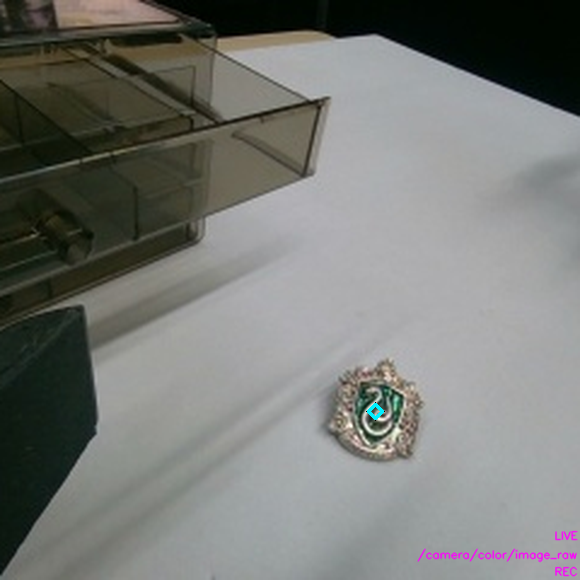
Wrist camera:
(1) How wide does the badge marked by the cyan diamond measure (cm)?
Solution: About 3.5 centimetres.
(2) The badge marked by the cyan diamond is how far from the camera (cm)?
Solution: Roughly 19.9 centimetres.
